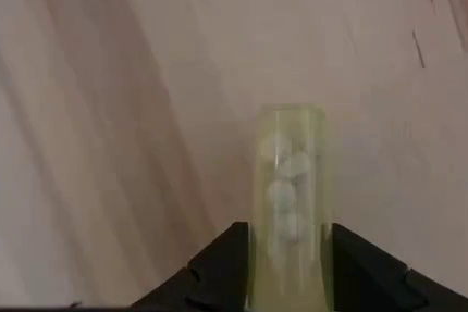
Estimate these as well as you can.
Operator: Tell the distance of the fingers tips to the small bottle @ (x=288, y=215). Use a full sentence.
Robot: The small bottle @ (x=288, y=215) sits 0.7 inches from the gripper's fingertips.
